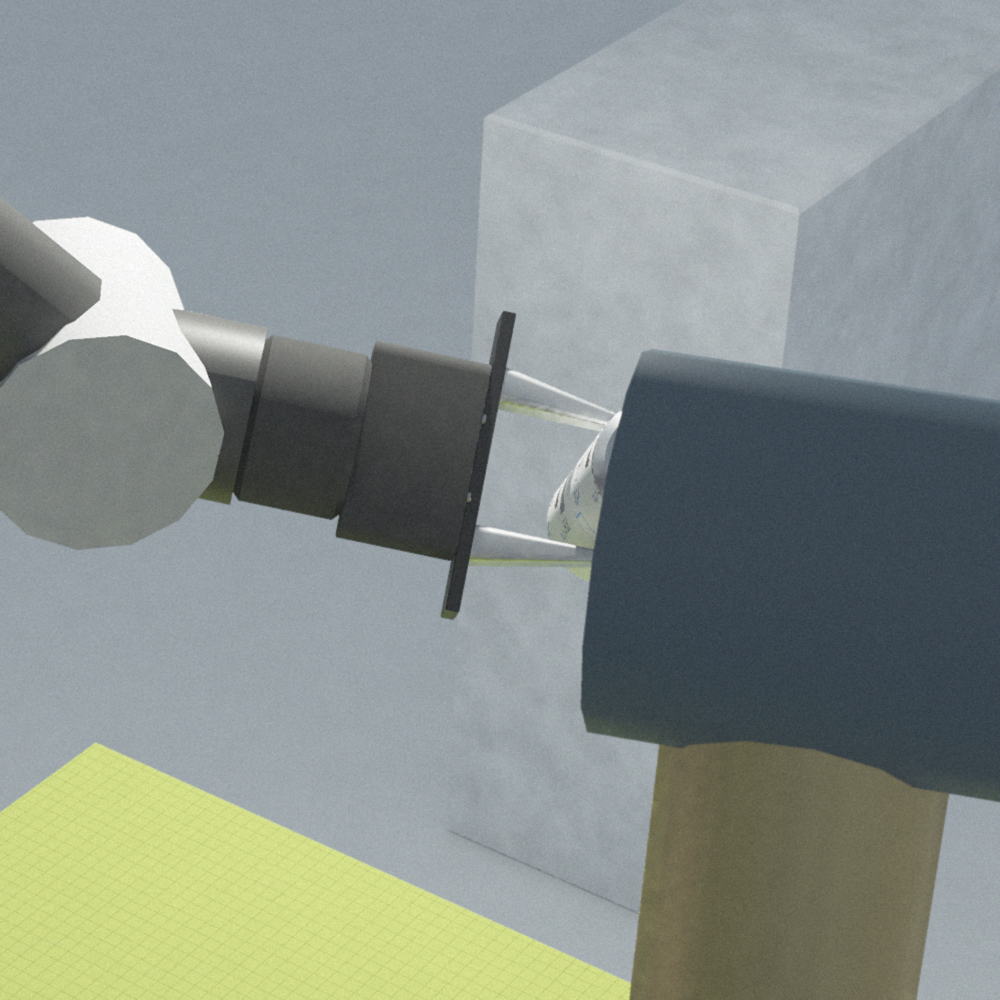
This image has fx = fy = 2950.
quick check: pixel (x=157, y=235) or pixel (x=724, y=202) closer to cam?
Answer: Pixel (x=724, y=202) is closer to the camera.
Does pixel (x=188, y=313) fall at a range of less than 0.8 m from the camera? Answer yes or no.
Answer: No.
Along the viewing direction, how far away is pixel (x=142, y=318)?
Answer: About 1.18 m from the camera.
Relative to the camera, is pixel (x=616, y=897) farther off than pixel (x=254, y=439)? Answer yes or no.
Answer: Yes.
